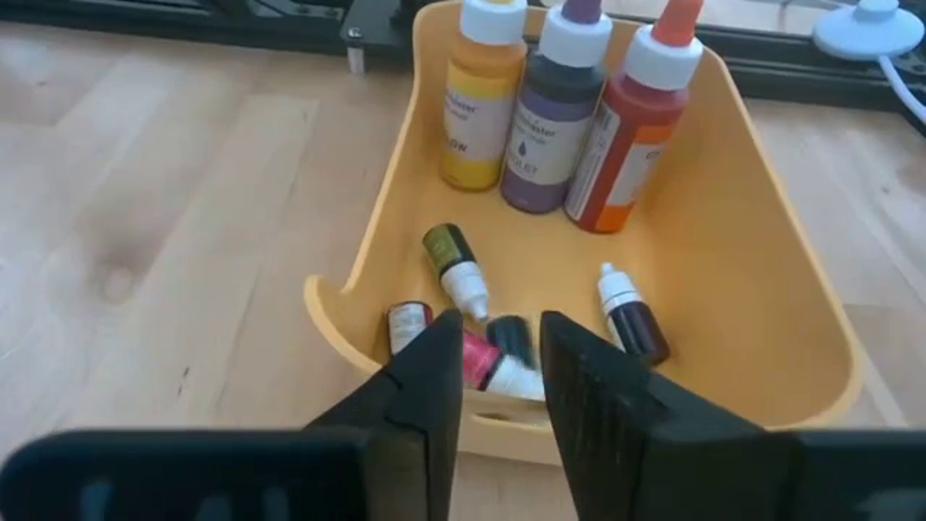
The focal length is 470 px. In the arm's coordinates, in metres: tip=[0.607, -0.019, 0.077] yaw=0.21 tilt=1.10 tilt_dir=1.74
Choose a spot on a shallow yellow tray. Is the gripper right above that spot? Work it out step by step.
Shallow yellow tray: at (753, 233)
Spot straight below the gripper: (479, 438)
Offset right in the image ≈ 0.096 m
Offset up in the image ≈ 0.060 m
Image right, in the arm's axes = (cos(yaw), sin(yaw)) = (cos(0.21), sin(0.21)) = (0.978, 0.208)
Image up, in the arm's axes = (-sin(yaw), cos(yaw)) = (-0.208, 0.978)
Move = offset right · image right + offset up · image up = 0.096 · (0.978, 0.208) + 0.060 · (-0.208, 0.978) = (0.081, 0.079) m
Target = tip + move = (0.607, -0.019) + (0.081, 0.079) = (0.688, 0.060) m
Length of the move = √(0.081² + 0.079²) = 0.113 m
Lined up (within 0.02 m)? 0.113 ≥ 0.02, so no
